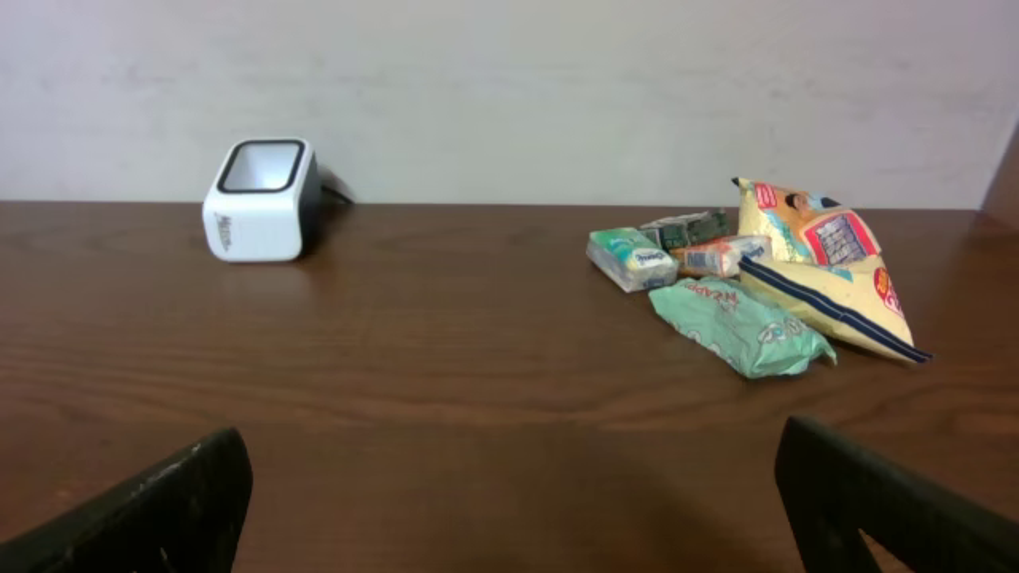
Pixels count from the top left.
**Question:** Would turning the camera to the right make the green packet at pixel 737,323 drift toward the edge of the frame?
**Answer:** No.

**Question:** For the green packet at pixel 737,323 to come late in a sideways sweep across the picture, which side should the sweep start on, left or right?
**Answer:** Left.

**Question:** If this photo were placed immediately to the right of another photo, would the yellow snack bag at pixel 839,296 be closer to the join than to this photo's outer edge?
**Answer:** No.

